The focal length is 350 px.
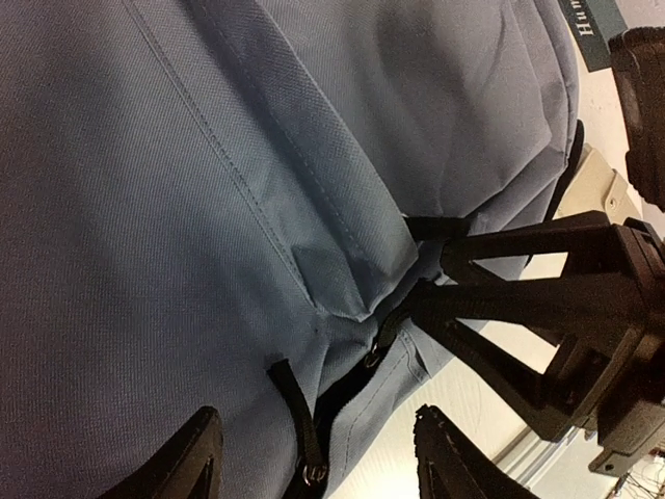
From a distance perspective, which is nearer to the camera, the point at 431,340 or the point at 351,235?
the point at 351,235

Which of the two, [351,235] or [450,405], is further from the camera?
[450,405]

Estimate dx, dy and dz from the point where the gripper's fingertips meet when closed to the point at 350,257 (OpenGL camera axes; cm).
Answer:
(1.1, 4.6, -5.1)

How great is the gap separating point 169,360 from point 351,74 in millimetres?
139

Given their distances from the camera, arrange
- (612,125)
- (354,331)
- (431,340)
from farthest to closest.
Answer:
(612,125), (431,340), (354,331)

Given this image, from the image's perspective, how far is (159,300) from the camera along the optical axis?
12.0 cm

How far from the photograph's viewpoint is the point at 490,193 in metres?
0.187

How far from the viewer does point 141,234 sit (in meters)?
0.116

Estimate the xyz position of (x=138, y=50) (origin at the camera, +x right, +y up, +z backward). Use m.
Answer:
(-0.069, 0.072, -0.106)

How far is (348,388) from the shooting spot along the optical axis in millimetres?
159

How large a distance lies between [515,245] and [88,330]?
17.3 centimetres

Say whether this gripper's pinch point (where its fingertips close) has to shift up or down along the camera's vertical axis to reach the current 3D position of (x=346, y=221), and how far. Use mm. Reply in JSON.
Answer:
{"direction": "up", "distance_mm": 60}

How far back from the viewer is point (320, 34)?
5.19 inches

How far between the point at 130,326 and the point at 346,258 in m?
0.089

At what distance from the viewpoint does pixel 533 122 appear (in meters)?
0.187

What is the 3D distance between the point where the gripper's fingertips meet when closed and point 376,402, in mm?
81

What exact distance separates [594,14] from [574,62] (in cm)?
23.2

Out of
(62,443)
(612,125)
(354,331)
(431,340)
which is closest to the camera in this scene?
(62,443)

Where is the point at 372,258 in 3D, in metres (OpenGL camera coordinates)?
(0.020, -0.006, -0.141)

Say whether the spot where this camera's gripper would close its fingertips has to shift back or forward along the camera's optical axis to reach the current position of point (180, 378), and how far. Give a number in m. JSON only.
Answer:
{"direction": "forward", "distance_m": 0.028}

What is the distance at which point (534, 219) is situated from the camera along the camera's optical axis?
210mm

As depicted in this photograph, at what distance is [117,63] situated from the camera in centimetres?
10.4

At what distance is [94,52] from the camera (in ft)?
0.322

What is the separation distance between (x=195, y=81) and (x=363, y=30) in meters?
0.078

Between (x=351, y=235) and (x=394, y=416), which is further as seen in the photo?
(x=394, y=416)

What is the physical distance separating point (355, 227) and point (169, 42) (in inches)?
4.03

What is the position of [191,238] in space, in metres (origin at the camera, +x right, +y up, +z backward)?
(-0.049, 0.002, -0.127)
